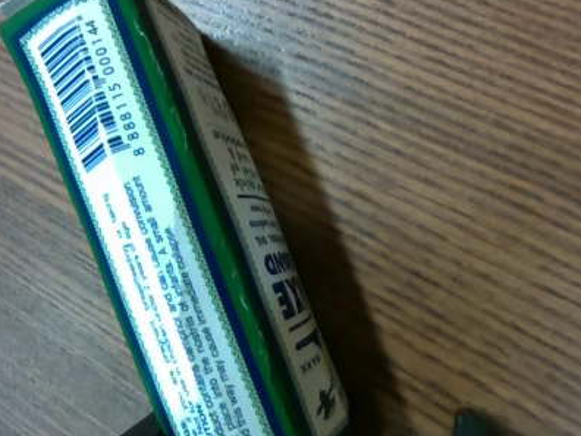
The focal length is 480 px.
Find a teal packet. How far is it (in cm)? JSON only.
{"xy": [169, 198], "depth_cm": 7.7}
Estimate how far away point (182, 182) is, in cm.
7.7
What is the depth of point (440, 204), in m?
0.10
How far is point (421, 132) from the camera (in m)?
0.10
